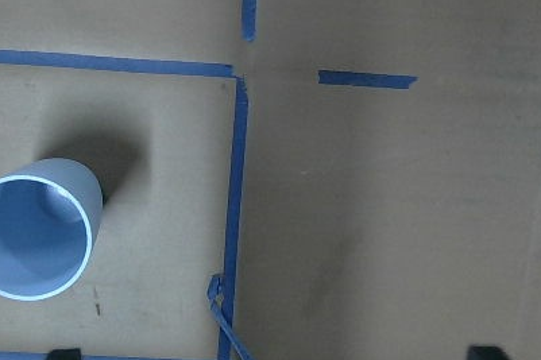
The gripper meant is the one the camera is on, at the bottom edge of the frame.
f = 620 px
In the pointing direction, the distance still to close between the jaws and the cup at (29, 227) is 29 cm.
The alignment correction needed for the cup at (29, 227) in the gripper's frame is 16 cm left and 4 cm down.
